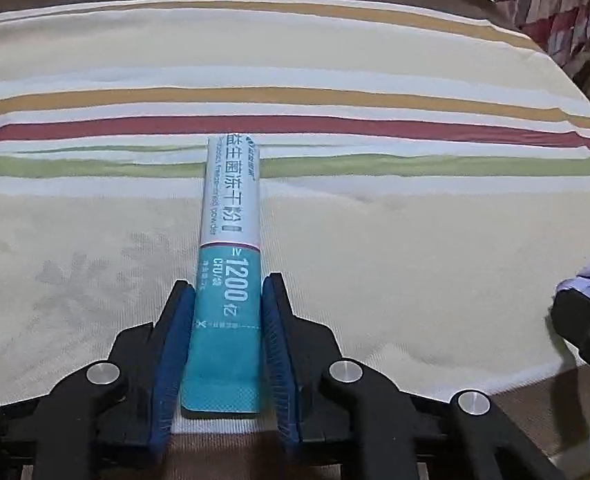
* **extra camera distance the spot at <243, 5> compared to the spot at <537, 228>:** 0.060 metres
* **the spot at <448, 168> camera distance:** 0.177 metres
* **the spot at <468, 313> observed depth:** 0.140 metres
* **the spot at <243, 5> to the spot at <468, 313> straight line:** 0.208 metres
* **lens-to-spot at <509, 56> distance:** 0.251 metres
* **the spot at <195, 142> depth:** 0.163 metres
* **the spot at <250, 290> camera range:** 0.123 metres
